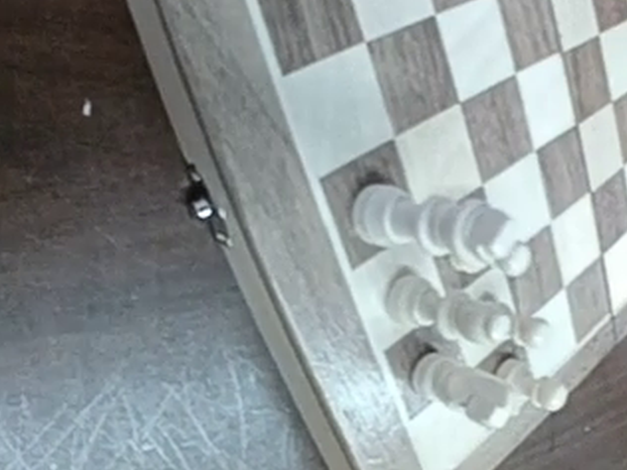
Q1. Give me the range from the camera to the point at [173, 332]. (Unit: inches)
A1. 7.8in

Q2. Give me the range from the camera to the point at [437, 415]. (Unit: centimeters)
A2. 23.0cm

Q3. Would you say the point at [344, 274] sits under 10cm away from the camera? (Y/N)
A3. N

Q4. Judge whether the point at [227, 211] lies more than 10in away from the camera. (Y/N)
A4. N

